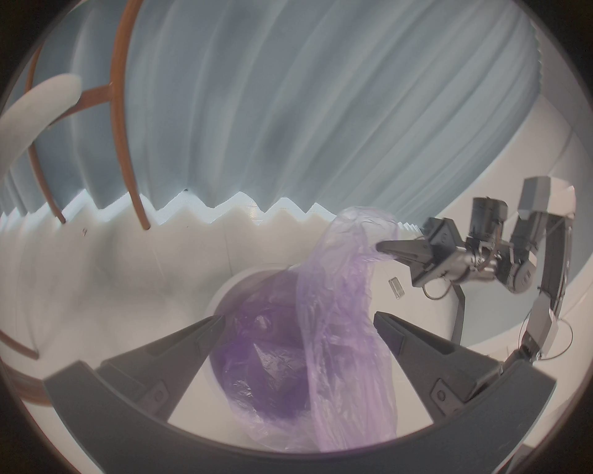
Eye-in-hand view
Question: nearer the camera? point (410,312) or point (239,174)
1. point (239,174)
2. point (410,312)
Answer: 1

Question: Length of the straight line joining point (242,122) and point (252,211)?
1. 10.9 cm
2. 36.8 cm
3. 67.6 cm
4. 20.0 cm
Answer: 2

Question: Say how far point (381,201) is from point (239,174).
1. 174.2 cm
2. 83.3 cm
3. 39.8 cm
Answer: 2

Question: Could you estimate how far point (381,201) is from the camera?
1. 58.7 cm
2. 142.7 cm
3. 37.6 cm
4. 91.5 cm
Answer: 4

